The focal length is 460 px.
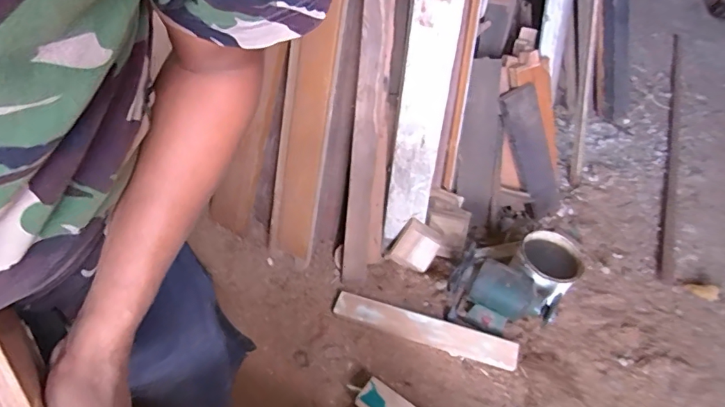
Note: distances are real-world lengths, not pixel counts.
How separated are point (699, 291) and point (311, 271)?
1.23 m

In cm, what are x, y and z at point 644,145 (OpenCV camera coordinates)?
(121.0, -24.9, 197.9)

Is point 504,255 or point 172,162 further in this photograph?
point 504,255

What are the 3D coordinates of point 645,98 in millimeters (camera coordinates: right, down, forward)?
(1354, -504, 2208)

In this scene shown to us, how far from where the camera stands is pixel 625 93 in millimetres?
2197

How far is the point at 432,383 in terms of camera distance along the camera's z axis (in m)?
1.21

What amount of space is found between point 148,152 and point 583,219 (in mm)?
1611

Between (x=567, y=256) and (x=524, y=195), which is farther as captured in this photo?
(x=524, y=195)

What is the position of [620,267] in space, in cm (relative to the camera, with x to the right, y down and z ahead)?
(85.1, 21.2, 151.9)

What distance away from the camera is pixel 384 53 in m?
1.22

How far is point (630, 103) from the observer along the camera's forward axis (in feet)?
7.02

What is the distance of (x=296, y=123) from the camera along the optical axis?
1314 millimetres

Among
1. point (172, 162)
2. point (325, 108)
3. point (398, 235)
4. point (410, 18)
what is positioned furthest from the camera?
point (398, 235)

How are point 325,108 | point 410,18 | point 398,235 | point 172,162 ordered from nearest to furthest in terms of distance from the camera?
point 172,162
point 410,18
point 325,108
point 398,235

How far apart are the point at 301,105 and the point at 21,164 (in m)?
1.11

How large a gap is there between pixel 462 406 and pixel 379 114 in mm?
802

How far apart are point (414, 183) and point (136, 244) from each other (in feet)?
3.52

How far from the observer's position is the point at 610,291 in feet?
4.78

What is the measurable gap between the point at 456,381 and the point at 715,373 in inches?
29.20

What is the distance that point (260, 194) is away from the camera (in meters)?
1.49

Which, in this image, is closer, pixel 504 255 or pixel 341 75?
pixel 341 75

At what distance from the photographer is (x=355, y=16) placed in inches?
46.75

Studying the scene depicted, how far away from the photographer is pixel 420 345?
4.169 ft
